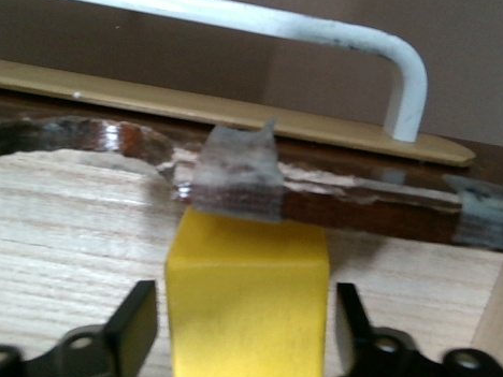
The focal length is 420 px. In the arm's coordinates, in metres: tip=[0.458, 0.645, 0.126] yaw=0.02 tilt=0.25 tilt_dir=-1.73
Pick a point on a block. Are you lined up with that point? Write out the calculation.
Block: at (247, 312)
Spot straight below the gripper: (249, 302)
Error right in the image ≈ 0.003 m
Error up in the image ≈ 0.024 m (measured in the arm's xy plane; from this camera angle, the point appears below the landing spot)
Image right, in the arm's axes = (cos(yaw), sin(yaw)) = (cos(0.02), sin(0.02)) = (1.000, 0.020)
Image up, in the arm's axes = (-sin(yaw), cos(yaw)) = (-0.020, 1.000)
Move = error right × image right + error up × image up = 0.003 × (1.000, 0.020) + 0.024 × (-0.020, 1.000) = (0.003, 0.024) m
Goal = tip + move = (0.458, 0.645) + (0.003, 0.024) = (0.461, 0.669) m
Distance to move = √(0.003² + 0.024²) = 0.024 m
Lined up (within 0.02 m)? 0.024 ≥ 0.02, so no
